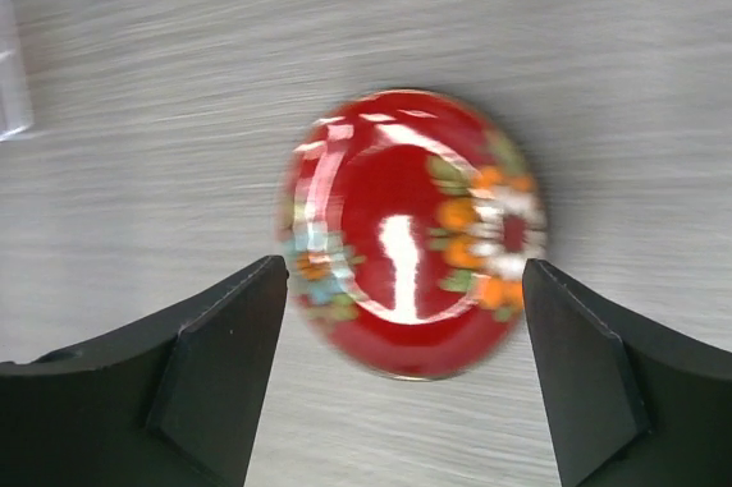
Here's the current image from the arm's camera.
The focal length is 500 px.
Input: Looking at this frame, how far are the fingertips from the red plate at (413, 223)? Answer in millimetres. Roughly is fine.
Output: 122 mm.
